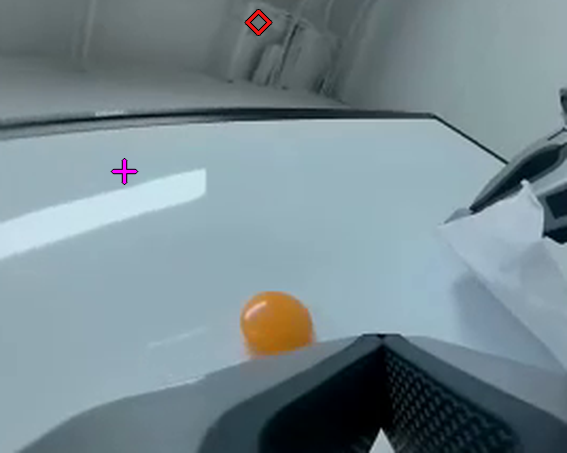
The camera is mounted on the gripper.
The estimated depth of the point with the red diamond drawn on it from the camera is 63.6 inches.
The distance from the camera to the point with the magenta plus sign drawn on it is 7.2 inches.
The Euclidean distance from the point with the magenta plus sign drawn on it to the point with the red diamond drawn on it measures 71.1 inches.
